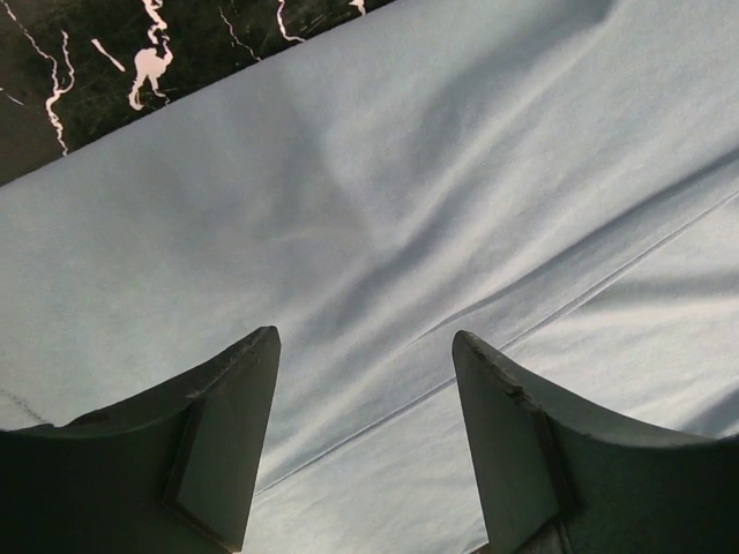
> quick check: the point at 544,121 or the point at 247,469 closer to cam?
the point at 247,469
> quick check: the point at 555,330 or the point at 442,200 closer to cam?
the point at 442,200
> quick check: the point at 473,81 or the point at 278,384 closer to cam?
the point at 473,81
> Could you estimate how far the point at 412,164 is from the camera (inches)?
7.3 in
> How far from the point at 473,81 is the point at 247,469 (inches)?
6.2 in
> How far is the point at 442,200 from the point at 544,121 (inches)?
2.1 in
